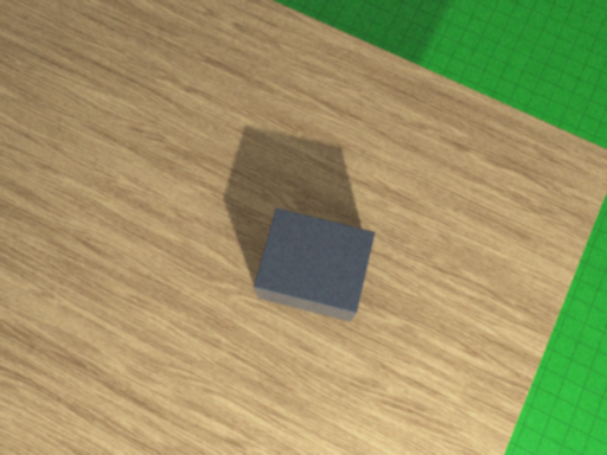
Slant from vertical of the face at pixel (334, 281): 90°
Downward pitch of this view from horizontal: 74°
